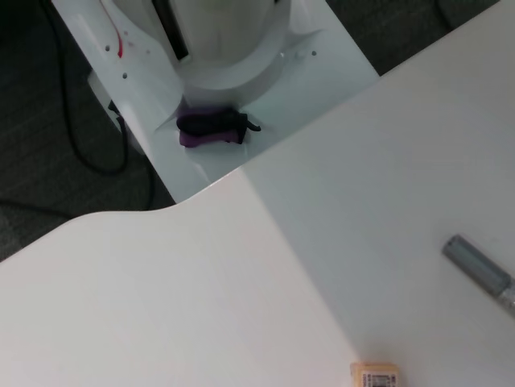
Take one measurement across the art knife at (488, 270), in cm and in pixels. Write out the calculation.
Actual size ≈ 1.4 cm
Endpoints: (477, 283), (495, 263)
Apparent size = √((495 − 477)² + (283 − 263)²) = 27 px
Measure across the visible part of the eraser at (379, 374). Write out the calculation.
Actual size ≈ 2.3 cm
Endpoints: (351, 374), (399, 374)
Apparent size = 399 − 351 = 48 px
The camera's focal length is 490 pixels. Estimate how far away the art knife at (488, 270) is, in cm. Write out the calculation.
Distance from the camera = focal length × actual size ÷ apparent size = 490 × 1.4 ÷ 27 = 25.4 cm
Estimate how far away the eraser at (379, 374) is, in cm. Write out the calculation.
Distance from the camera = focal length × actual size ÷ apparent size = 490 × 2.3 ÷ 48 = 23.5 cm
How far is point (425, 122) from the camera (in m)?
0.272
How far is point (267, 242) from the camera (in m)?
0.262
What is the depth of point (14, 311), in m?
0.258
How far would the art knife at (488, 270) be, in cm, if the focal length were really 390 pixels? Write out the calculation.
Distance from the camera = focal length × actual size ÷ apparent size = 390 × 1.4 ÷ 27 = 20.2 cm
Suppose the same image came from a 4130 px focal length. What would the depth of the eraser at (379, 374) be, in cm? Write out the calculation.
Distance from the camera = focal length × actual size ÷ apparent size = 4130 × 2.3 ÷ 48 = 197.9 cm
